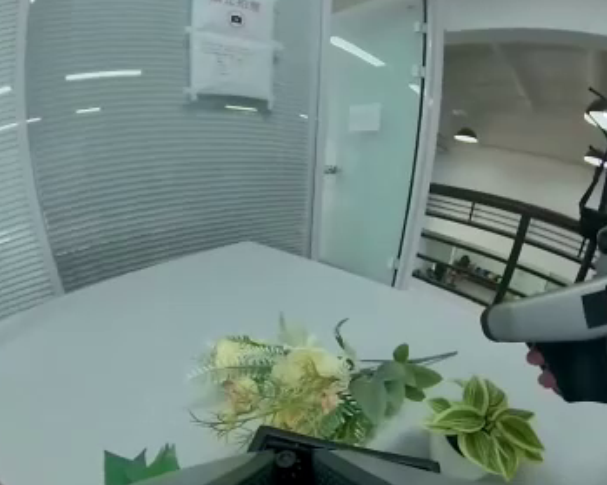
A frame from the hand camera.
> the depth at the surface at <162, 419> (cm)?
20.6
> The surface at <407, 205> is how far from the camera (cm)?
189.5
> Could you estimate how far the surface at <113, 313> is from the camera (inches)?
16.1
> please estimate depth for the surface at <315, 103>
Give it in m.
1.185
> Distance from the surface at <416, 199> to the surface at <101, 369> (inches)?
77.7
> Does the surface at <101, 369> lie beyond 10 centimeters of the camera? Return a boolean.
true
